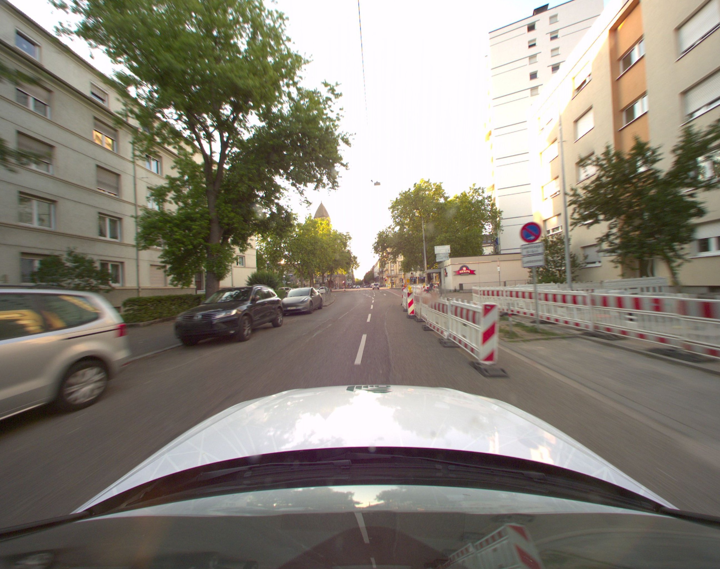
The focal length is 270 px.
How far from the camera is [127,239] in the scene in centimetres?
1899

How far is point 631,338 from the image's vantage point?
5793 mm

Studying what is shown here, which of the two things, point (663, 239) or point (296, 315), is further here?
point (296, 315)

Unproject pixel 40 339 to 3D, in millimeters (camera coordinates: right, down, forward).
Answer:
(-3941, 681, 3271)

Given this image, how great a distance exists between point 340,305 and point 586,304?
16.7 metres

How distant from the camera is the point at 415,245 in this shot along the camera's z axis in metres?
42.2

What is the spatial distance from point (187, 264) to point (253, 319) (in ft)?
31.9

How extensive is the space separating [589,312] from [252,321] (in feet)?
31.2

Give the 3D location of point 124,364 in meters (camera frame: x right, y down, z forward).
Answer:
(-3.82, 1.28, 4.29)

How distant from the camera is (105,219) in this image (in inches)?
699

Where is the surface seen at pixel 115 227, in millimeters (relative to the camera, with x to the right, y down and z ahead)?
(-17385, -3800, 18779)

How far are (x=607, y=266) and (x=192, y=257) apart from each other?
81.0ft

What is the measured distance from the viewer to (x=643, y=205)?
8.87 metres

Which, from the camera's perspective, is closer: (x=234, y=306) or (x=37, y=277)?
(x=234, y=306)

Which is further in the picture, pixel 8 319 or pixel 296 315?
pixel 296 315

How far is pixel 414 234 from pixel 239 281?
88.4 ft

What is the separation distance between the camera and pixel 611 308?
6196 millimetres

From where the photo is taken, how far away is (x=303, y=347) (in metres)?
6.80

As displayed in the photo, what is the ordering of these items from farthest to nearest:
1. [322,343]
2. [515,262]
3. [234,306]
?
[515,262] > [234,306] > [322,343]

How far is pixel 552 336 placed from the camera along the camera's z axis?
6.99 meters

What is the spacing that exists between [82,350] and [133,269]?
66.3ft

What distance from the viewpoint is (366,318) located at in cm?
1262

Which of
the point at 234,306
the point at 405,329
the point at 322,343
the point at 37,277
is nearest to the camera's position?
the point at 322,343
